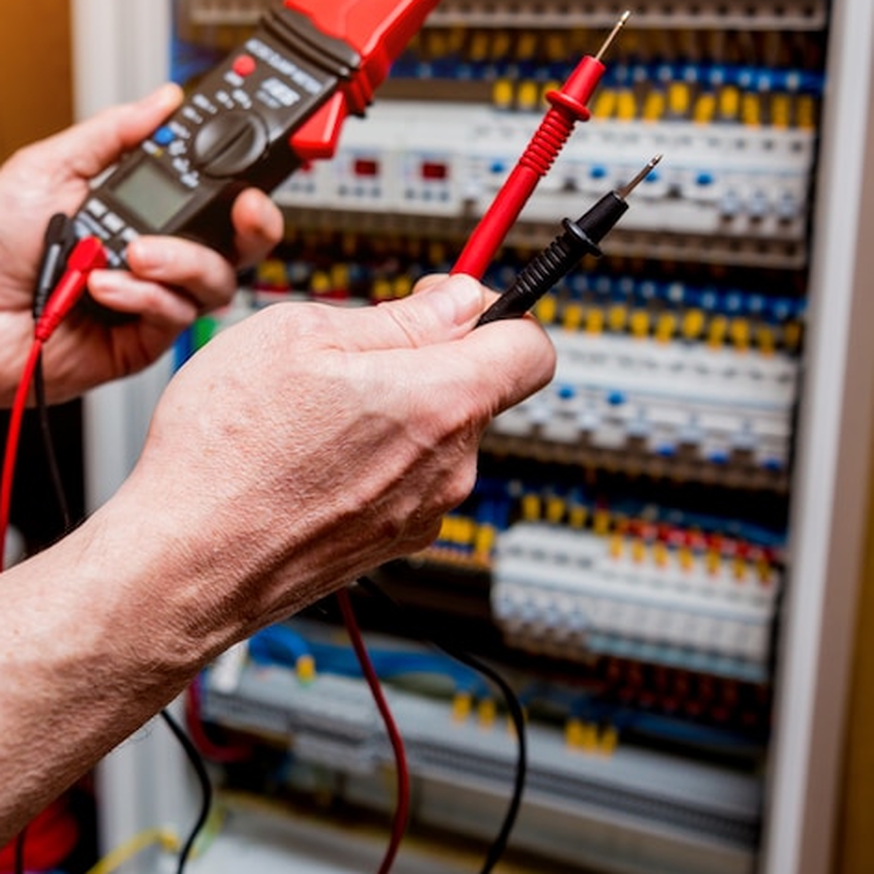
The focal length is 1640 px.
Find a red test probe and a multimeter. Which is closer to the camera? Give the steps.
Red test probe: pixel (536, 159), depth ≈ 48.9 cm
Multimeter: pixel (272, 97), depth ≈ 59.8 cm
Compare the depths: 48.9 < 59.8
Answer: red test probe
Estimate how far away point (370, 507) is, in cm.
46.1
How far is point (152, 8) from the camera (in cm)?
75.4
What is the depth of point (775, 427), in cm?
69.8
